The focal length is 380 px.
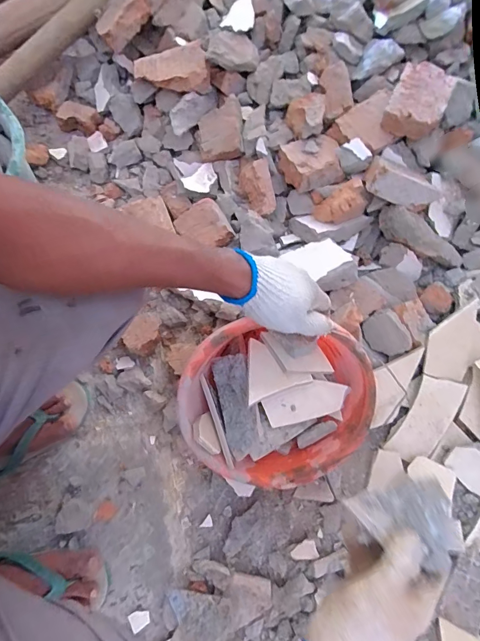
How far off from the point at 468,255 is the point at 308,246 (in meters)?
0.291

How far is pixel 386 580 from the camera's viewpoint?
1.143 ft

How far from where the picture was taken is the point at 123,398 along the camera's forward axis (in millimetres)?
665

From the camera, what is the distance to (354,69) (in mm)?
686

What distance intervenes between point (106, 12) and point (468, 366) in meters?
0.926

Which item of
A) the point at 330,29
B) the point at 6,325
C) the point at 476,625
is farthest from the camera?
the point at 330,29

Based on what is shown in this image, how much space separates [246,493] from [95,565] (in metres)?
0.255

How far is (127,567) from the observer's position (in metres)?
0.598

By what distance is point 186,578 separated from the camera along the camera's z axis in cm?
58.2

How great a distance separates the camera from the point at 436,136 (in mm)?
655

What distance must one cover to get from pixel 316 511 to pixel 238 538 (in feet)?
0.419

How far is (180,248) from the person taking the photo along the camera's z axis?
1.111 feet

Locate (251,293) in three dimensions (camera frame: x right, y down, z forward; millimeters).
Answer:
(11, -26, 372)

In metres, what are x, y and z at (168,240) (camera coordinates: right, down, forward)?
(-0.064, -0.072, 0.339)

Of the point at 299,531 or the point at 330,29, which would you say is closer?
the point at 299,531

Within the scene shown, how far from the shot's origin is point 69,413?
63.8cm

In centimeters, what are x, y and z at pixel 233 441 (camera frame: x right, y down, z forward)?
(-0.8, 16.0, 50.0)

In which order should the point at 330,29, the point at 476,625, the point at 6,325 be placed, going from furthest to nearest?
the point at 330,29
the point at 476,625
the point at 6,325

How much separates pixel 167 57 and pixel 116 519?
2.750 feet

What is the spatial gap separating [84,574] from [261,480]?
0.325m

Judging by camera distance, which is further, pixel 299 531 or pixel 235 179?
pixel 235 179

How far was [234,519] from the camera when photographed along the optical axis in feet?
1.946

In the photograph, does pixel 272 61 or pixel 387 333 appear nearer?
pixel 387 333
